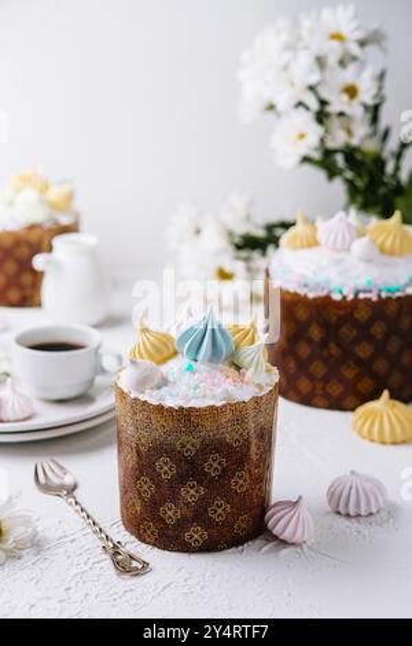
How far are the white teacup at (59, 360) and the ornate spoon handle at (109, 544) from each other?
A) 0.184 metres
B) 0.278 metres
A)
Check whether the distance from the camera to the easter kulich cake at (195, 437) exceeds 0.3 metres.
A) Yes
B) No
A)
Depth to the white icing on cake at (199, 384), please.
A) 0.824 metres
B) 0.442 metres
A)
which is deeper the ornate spoon handle at (109, 544) or the white teacup
A) the white teacup
B) the ornate spoon handle
A)
